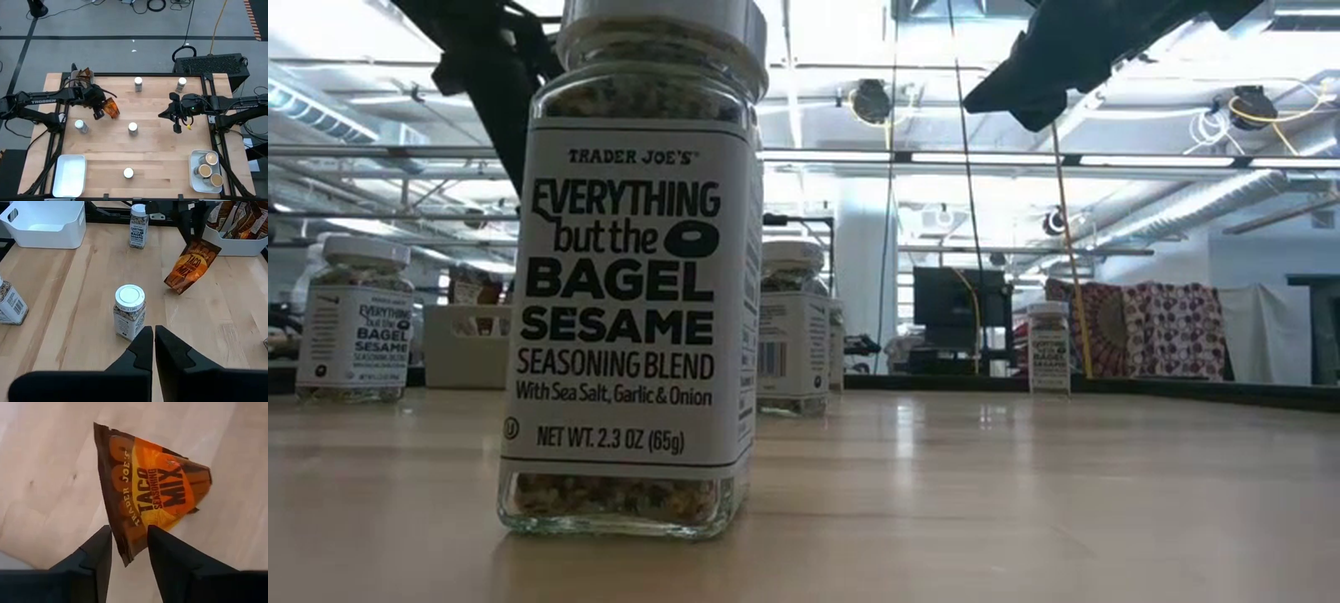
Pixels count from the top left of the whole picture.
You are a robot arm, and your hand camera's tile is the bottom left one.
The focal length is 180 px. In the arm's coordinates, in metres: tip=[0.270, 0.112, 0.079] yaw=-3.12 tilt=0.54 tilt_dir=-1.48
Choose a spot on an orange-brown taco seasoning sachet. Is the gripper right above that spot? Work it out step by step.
Orange-brown taco seasoning sachet: pixel (155, 486)
Going straight down, the gripper lands at: (128, 535)
Error right in the picture ≈ 0.017 m
Error up in the picture ≈ 0.031 m
Picture right, in the arm's axes = (cos(yaw), sin(yaw)) = (cos(-3.12), sin(-3.12)) = (-1.000, -0.022)
Picture up, in the arm's axes = (-sin(yaw), cos(yaw)) = (0.022, -1.000)
Move = error right × picture right + error up × picture up = 0.017 × (-1.000, -0.022) + 0.031 × (0.022, -1.000) = (-0.016, -0.031) m
Goal = tip + move = (0.270, 0.112) + (-0.016, -0.031) = (0.254, 0.081) m
Distance to move = √((-0.016)² + (-0.031)²) = 0.035 m
Lined up (within 0.02 m)? 0.035 ≥ 0.02, so no
